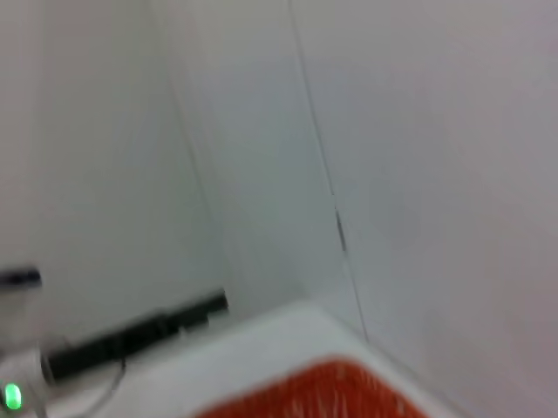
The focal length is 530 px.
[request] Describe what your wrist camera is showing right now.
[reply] A blurry view shows plain white walls or panels, a white surface with a textured red-orange object at the bottom, and a black bar-shaped item with a green light near the lower left.
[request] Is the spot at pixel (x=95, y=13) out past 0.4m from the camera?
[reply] Yes
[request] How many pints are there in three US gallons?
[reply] There are 24 US pints in three US gallons.
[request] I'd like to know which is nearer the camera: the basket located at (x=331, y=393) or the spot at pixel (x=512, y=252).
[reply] The spot at pixel (x=512, y=252) is closest.
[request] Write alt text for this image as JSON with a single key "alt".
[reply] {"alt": "Blurry view of white panels above a white surface, with a red-orange textured object at the bottom and a black bar and green light at lower left"}
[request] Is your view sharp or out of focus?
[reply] Blurry and out of focus
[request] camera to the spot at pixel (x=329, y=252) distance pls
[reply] Estimated at 0.642m.
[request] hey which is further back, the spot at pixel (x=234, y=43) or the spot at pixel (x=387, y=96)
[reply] The more distant is the spot at pixel (x=234, y=43).
